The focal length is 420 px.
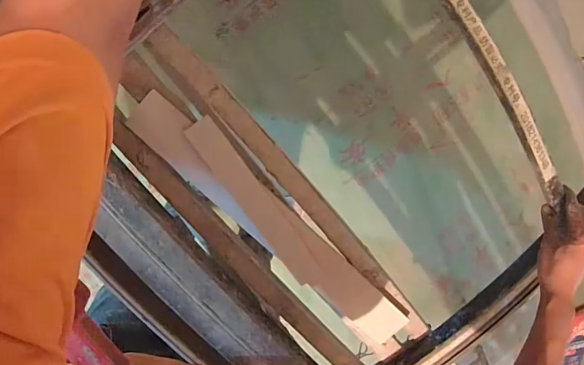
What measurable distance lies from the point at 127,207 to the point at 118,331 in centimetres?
25.7

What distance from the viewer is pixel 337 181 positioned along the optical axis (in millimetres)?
1384

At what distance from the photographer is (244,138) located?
0.510 metres

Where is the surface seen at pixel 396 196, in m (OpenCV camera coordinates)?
(0.367, 0.049, 1.419)

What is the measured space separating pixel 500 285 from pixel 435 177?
86.5 centimetres

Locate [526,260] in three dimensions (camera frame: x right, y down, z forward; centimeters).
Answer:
(38.2, 12.5, 58.3)

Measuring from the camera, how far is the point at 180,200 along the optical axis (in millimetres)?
521

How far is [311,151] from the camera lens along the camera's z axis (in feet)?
4.401

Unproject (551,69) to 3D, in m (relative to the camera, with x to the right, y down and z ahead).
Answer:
(1.001, -0.391, 1.304)

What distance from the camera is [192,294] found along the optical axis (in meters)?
0.519

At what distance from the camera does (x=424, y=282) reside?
1546 mm

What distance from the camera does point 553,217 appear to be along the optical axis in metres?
0.505

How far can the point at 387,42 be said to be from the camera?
1.248 metres

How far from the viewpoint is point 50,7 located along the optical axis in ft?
0.570
